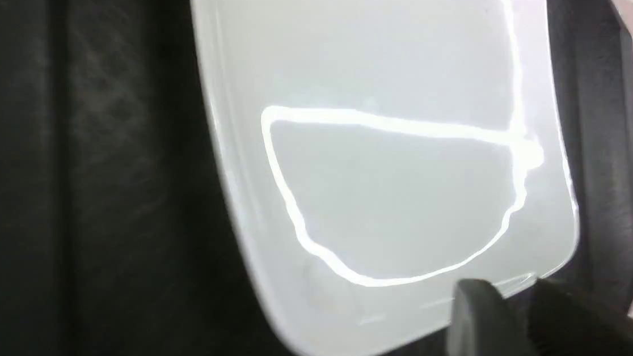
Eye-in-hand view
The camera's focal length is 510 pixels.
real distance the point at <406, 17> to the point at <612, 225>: 22.9 cm
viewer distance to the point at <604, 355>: 9.0 cm
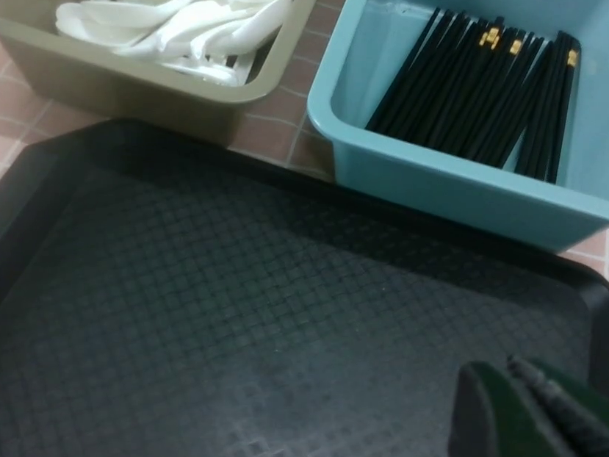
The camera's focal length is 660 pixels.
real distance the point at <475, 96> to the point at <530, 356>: 22.7 cm
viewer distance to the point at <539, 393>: 9.8 cm
